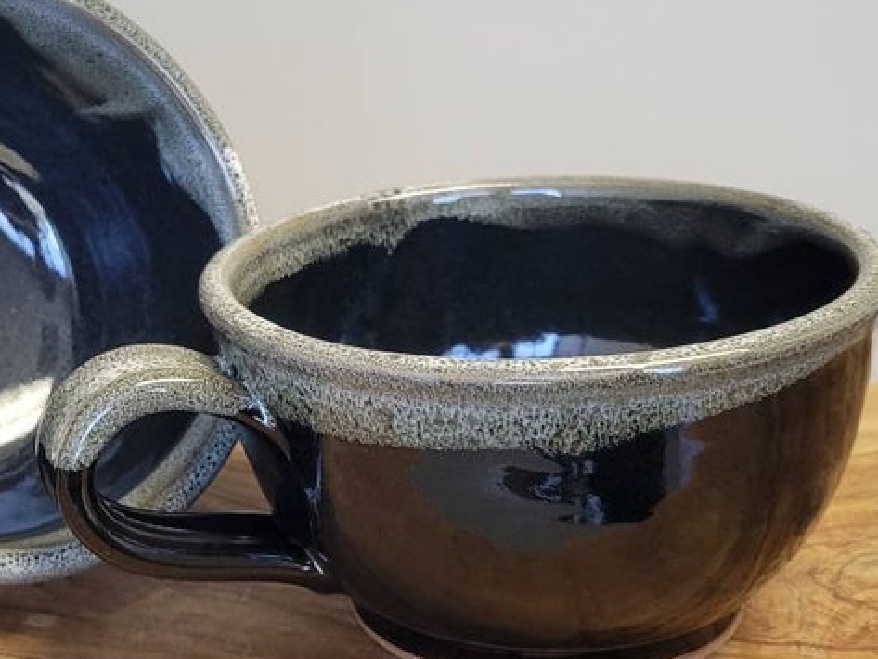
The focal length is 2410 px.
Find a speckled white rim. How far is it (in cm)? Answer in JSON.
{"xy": [518, 383], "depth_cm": 42.2}
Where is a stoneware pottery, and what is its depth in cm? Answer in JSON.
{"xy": [509, 418], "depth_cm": 42.7}
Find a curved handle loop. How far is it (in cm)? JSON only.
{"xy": [162, 531], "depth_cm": 47.6}
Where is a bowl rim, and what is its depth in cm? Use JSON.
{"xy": [524, 372], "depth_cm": 42.1}
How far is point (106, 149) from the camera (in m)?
0.57
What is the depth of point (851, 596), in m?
0.49
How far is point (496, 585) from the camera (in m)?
0.45
